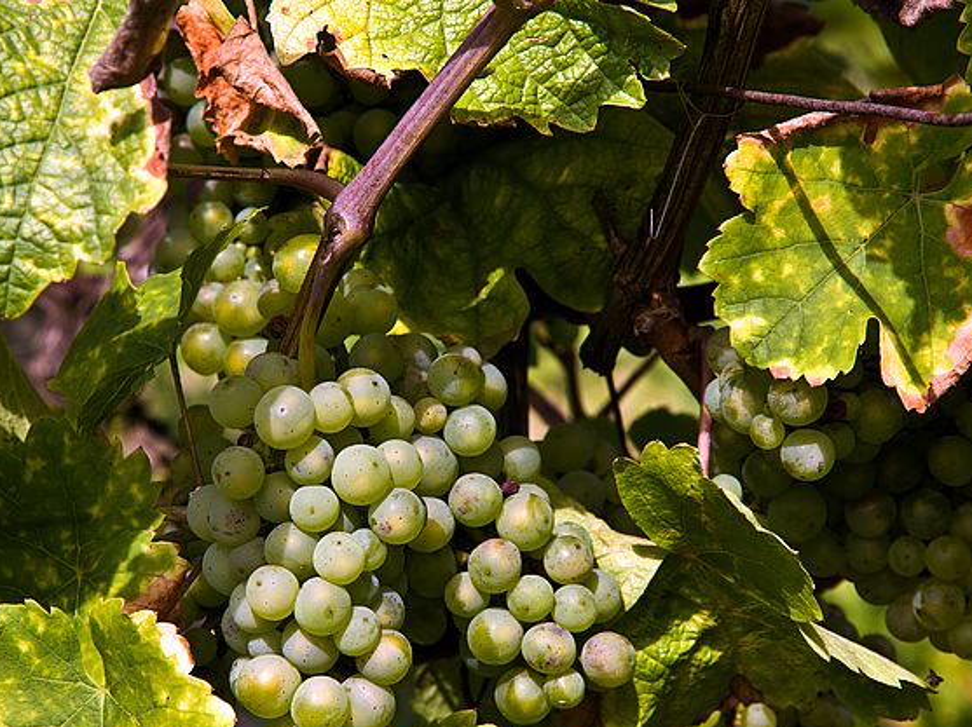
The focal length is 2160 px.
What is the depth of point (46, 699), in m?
0.50
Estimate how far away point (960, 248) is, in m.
0.49
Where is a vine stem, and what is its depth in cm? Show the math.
Location: (264, 176)
Edge pixels: (170, 166), (342, 185)
Size in the image = √((342 - 170)² + (185 - 166)²) = 173 px
Real size ≈ 3.9 cm
Distance = focal length · real size / size in the image = 2160 · 3.9 / 173 = 48.7 cm
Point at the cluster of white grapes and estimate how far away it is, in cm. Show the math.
Location: (370, 506)
Edge pixels: (177, 229), (522, 720)
Size in the image = √((522 - 177)² + (720 - 229)²) = 600 px
Real size ≈ 13.9 cm
Distance = focal length · real size / size in the image = 2160 · 13.9 / 600 = 50.0 cm
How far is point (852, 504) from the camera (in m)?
0.55
